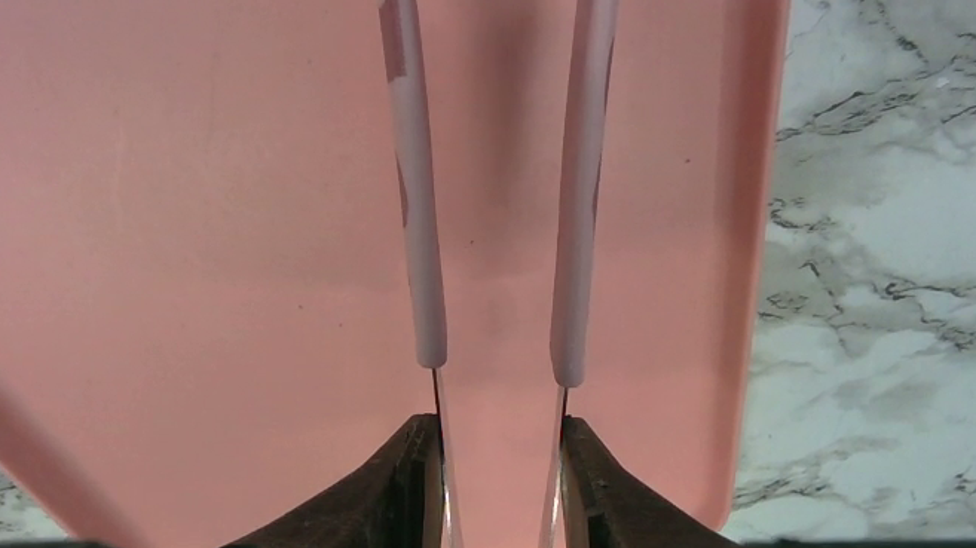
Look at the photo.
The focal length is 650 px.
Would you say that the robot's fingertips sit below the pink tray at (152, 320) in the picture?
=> Yes.
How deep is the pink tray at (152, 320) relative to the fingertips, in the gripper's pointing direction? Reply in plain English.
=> The fingertips would draw even with the pink tray after a forward move of 34 mm.
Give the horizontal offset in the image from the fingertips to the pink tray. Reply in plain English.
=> The left/right displacement of the pink tray relative to the tool tip is 95 mm to the left.
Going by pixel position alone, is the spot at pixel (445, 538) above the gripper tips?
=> No.
